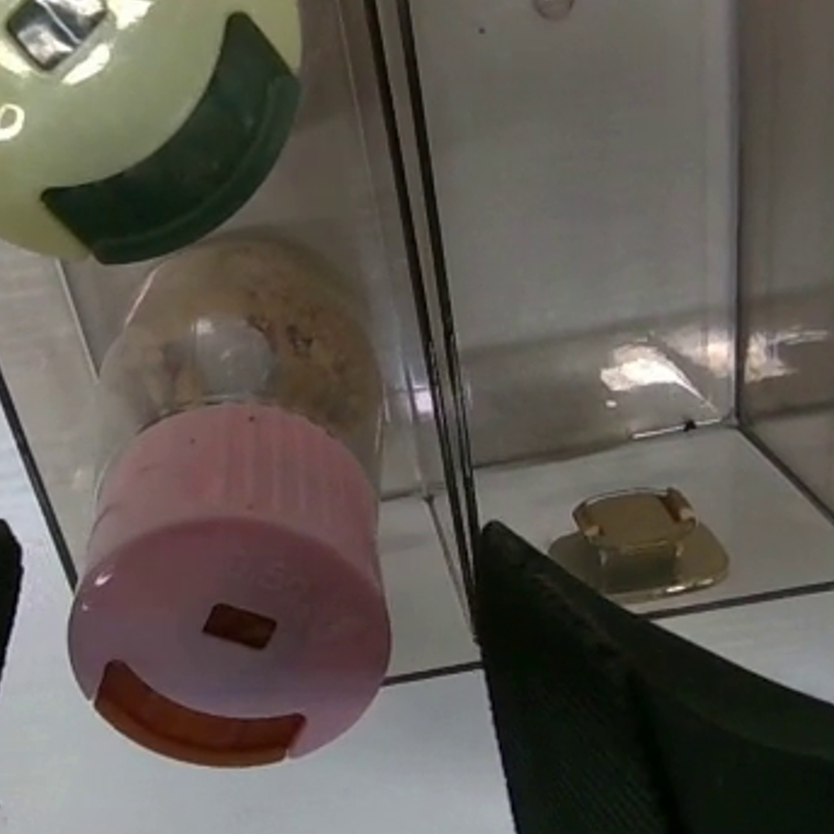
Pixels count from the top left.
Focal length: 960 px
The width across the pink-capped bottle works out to 4.2 cm.
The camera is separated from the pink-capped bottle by 13.4 cm.
